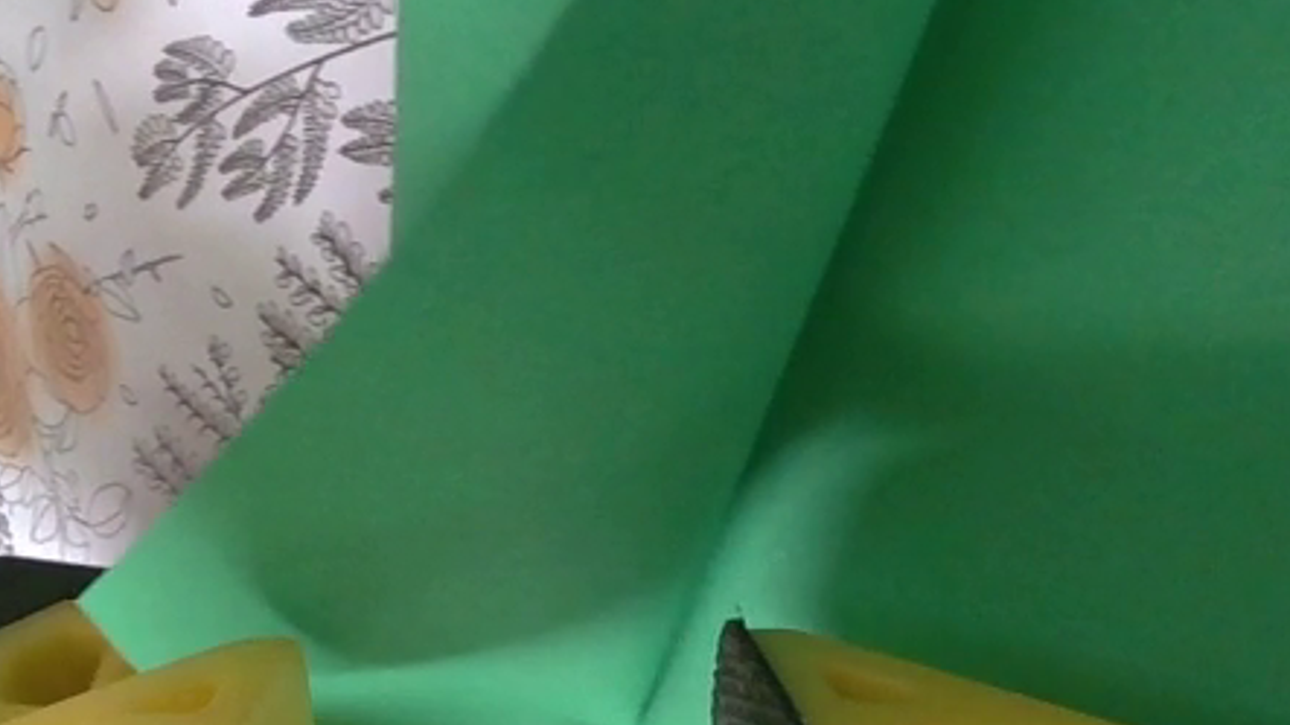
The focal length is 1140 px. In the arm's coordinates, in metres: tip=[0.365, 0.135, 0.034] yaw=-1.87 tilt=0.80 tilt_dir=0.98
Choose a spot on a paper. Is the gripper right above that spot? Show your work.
Paper: pixel (481, 540)
Spot straight below the gripper: (609, 626)
Gap right in the picture ~ -0.008 m
Gap up in the picture ~ 0.008 m
Picture right, in the arm's axes = (cos(yaw), sin(yaw)) = (cos(-1.87), sin(-1.87)) = (-0.295, -0.956)
Picture up, in the arm's axes = (-sin(yaw), cos(yaw)) = (0.956, -0.295)
Move = gap right * picture right + gap up * picture up = -0.008 * (-0.295, -0.956) + 0.008 * (0.956, -0.295) = (0.010, 0.005) m
Target = tip + move = (0.365, 0.135) + (0.010, 0.005) = (0.375, 0.140) m
Length of the move = sqrt(0.010**2 + 0.005**2) = 0.011 m
Lined up (within 0.02 m)? 0.011 < 0.02, so yes
